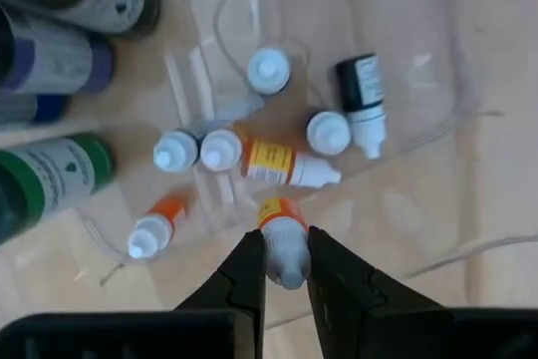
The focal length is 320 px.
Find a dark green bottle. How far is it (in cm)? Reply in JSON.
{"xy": [0, 189], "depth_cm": 11.4}
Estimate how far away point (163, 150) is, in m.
0.143
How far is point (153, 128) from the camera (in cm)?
17.8
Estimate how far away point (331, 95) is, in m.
0.165
